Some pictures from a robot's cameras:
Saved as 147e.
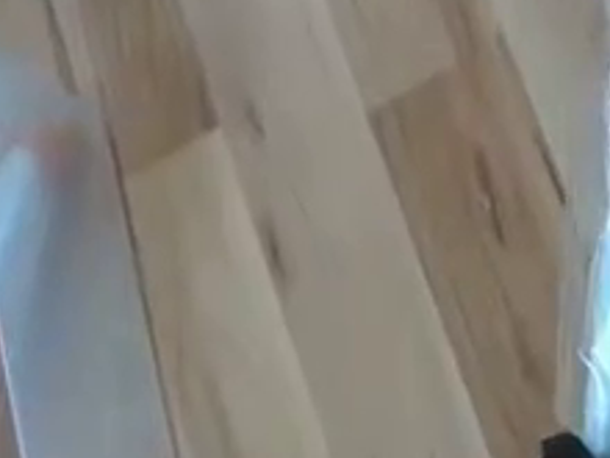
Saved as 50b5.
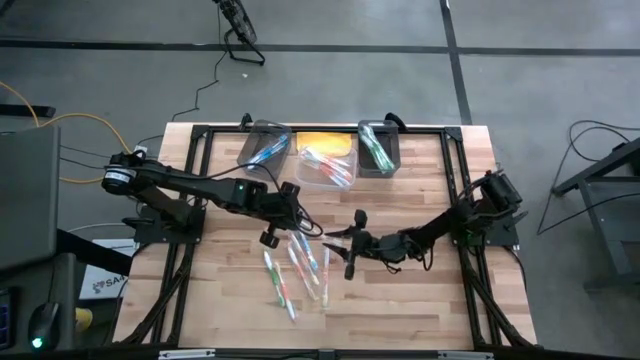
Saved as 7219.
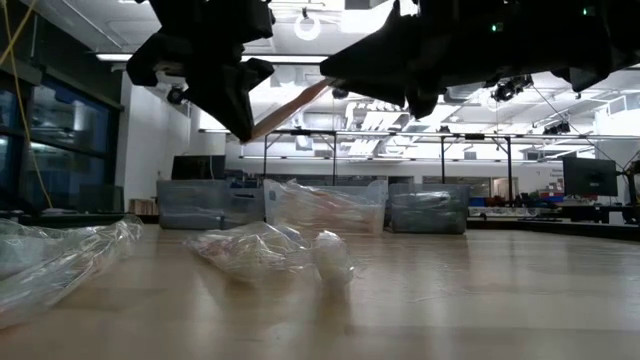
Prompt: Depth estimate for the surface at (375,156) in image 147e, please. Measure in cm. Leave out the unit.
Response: 25.5

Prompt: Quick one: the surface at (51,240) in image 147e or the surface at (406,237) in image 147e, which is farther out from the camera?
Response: surface at (51,240) in image 147e

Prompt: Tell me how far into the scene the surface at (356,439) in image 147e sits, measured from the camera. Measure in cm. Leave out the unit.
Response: 24.1

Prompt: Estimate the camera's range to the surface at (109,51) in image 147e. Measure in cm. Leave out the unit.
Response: 31.2

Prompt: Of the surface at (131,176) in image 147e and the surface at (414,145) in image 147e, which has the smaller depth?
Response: surface at (414,145) in image 147e

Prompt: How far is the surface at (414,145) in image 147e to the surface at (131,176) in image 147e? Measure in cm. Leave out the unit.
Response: 9.4

